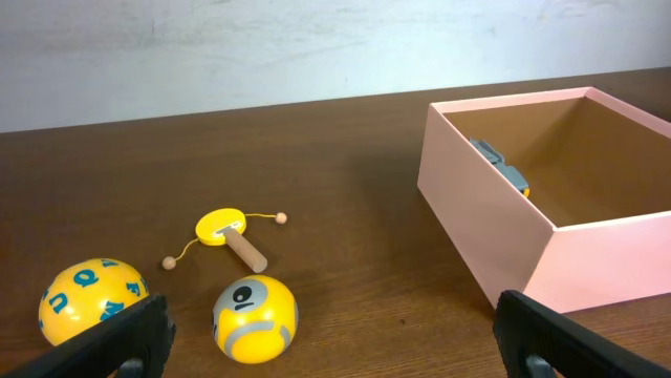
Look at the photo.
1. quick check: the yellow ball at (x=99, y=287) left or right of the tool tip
Left
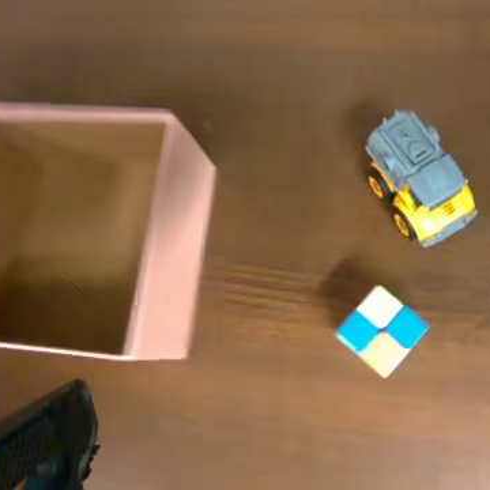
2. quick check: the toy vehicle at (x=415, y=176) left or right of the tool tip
Right
